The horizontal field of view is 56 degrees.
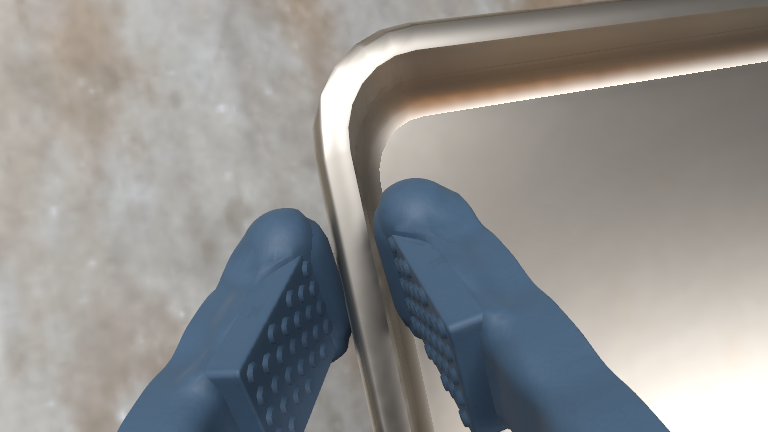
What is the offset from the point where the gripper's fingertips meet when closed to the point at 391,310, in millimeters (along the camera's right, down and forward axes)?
(6, 11, 9)

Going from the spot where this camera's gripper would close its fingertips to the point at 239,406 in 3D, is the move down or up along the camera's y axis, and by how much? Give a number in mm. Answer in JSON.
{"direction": "down", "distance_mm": 18}

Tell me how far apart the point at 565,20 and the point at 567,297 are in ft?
0.196

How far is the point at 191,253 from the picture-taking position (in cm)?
19.1

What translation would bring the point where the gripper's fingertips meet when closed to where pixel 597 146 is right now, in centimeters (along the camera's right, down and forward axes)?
(5.3, -2.4, 3.1)

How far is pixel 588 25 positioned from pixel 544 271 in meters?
0.053

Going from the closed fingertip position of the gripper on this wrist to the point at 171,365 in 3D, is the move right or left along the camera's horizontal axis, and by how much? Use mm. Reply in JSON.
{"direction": "left", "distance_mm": 27}

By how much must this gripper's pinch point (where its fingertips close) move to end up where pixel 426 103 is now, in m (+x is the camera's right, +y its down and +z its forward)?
(0.013, -0.032, 0.018)

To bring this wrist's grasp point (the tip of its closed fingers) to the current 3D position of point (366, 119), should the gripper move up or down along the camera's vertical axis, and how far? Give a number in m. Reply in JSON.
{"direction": "up", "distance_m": 0.027}

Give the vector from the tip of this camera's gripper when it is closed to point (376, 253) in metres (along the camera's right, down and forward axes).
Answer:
(0.003, -0.001, 0.008)

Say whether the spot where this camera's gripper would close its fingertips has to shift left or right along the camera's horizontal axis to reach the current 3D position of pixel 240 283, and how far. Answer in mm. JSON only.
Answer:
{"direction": "left", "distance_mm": 19}

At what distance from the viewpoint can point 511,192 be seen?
6.24 inches

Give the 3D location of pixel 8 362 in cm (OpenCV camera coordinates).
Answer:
(-9.2, 3.6, 17.5)

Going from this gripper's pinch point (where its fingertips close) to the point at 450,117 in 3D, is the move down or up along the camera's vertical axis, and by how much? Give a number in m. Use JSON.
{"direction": "up", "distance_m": 0.030}

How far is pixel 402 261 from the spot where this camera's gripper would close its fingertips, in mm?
21

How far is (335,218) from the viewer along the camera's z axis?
5.10 inches

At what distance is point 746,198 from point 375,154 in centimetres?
9.6

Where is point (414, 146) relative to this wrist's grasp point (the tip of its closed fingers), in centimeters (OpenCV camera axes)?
(1.1, -2.3, 1.7)

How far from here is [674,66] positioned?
0.571 feet

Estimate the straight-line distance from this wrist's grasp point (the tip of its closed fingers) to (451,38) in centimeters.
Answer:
4.6
